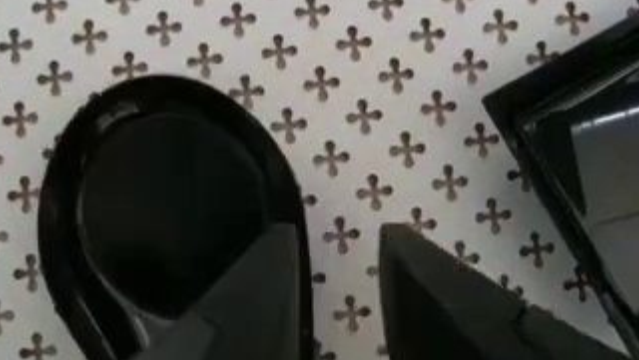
(1) Find the depth of the point at (x=184, y=1). Use centimetres.
Solution: 14 centimeters
(2) What is the true 3D distance from the teardrop at (x=162, y=225) to the point at (x=570, y=157) (centimetres)?
Solution: 8 centimeters
(3) Depth of the teardrop at (x=162, y=225) from the viewer (centimetres)?
Solution: 13 centimeters
(4) Please give distance of the point at (x=92, y=245) from the point at (x=320, y=63). Use centimetres.
Solution: 6 centimeters
(5) Depth estimate for the point at (x=570, y=157), please. Use centimetres.
Solution: 14 centimeters
